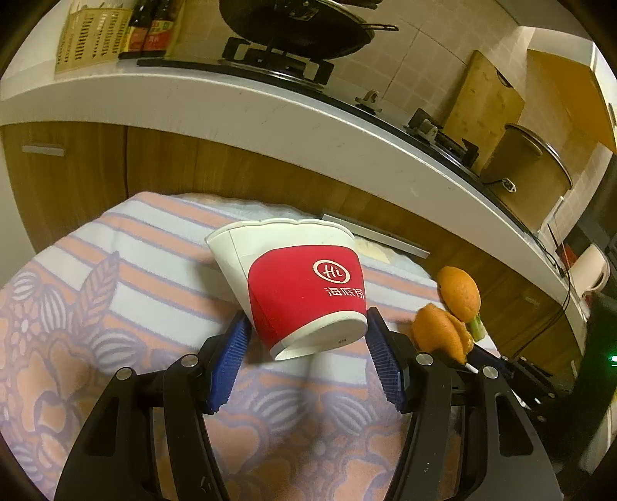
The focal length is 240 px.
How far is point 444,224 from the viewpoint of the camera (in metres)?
0.227

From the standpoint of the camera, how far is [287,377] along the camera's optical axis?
4.89 inches

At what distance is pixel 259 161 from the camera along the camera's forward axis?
7.60 inches

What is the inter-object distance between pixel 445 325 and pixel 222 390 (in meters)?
0.162

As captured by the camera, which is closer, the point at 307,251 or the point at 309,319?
the point at 309,319

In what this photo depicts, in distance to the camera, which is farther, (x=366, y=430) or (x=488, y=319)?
(x=488, y=319)

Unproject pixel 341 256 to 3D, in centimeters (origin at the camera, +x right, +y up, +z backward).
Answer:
(1.9, -0.1, -13.4)

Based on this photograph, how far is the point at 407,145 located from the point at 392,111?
22.00 inches

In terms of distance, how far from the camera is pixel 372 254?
232 millimetres

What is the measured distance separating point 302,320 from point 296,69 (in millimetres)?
453

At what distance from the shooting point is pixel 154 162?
187 mm

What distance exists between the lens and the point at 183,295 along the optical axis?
0.426ft

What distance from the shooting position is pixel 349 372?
0.141 meters

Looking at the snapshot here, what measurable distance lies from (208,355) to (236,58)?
488 mm

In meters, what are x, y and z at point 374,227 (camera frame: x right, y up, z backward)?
(0.071, 0.030, -0.247)

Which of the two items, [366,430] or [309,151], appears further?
[309,151]

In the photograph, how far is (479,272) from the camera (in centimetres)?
30.5

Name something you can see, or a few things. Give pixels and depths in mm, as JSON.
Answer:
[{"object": "paper cup", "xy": [297, 285], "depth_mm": 104}]
